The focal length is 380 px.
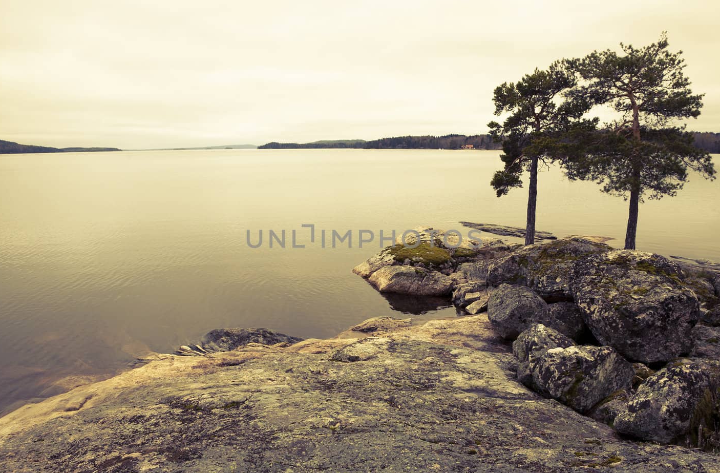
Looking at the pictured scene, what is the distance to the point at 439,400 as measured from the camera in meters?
8.70

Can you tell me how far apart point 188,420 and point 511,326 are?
1145 centimetres

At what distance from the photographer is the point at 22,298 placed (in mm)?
24180

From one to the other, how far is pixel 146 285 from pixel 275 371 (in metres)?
20.6

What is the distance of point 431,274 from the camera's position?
26.5 meters

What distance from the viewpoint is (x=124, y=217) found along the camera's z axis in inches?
2197

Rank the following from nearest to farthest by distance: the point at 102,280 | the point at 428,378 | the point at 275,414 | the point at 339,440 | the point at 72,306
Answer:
the point at 339,440 < the point at 275,414 < the point at 428,378 < the point at 72,306 < the point at 102,280

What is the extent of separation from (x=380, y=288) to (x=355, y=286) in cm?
192

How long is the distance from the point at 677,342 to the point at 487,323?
7001 mm

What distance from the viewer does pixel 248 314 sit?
22.9m

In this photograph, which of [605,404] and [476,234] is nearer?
[605,404]

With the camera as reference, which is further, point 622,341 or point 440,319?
point 440,319

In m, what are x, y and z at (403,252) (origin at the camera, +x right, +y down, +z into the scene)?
(3.49, 1.28, 30.23)

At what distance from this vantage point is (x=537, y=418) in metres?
7.95

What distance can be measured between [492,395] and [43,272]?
34442 millimetres

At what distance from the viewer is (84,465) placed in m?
6.26

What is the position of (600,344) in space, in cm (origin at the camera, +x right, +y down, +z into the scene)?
(736, 329, 1155)

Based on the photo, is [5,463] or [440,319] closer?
[5,463]

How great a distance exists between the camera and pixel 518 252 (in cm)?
1796

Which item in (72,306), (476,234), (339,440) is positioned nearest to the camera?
(339,440)

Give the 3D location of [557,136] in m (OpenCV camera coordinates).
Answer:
(15.15, -7.66, 28.96)

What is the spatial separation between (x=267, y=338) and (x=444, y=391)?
10.8 metres

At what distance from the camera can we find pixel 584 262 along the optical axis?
13171 millimetres
